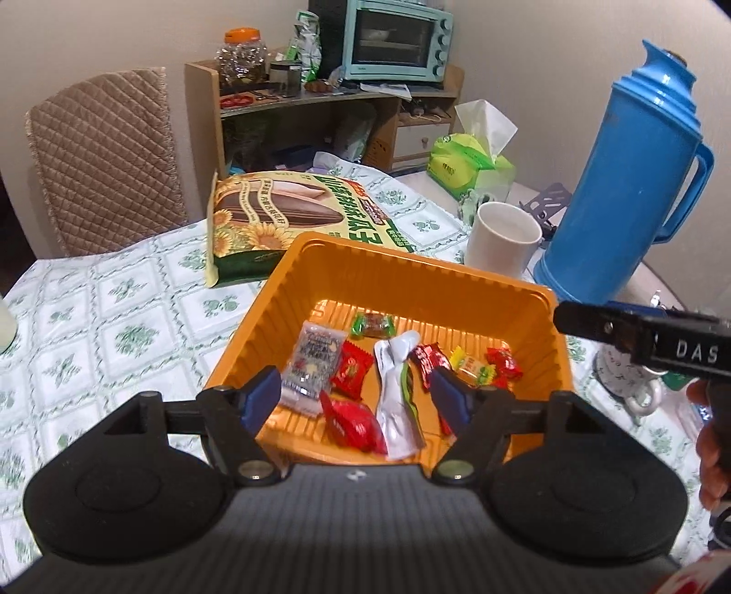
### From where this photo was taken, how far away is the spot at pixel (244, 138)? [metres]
1.094 metres from the camera.

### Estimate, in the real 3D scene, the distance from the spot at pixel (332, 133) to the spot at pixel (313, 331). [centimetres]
113.4 centimetres or so.

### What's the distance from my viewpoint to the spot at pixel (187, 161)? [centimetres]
The depth is 108.2 centimetres.

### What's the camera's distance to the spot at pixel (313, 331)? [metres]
The depth is 0.305 metres.

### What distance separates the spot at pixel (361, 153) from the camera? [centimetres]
116.5 centimetres from the camera.

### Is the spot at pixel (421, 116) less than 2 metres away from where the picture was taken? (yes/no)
yes

